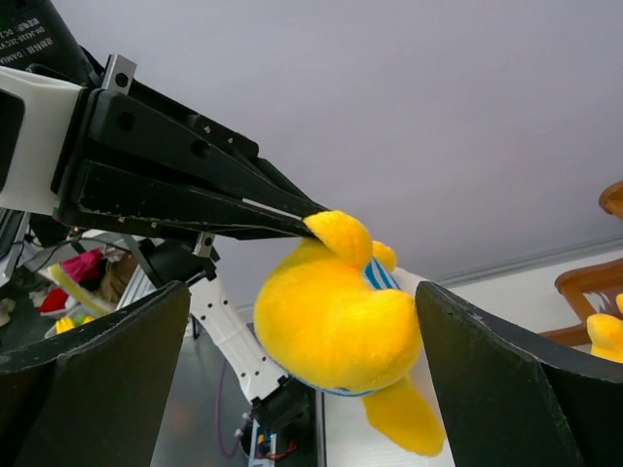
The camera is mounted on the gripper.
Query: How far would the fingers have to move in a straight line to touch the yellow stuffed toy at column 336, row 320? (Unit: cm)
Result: ~2.4 cm
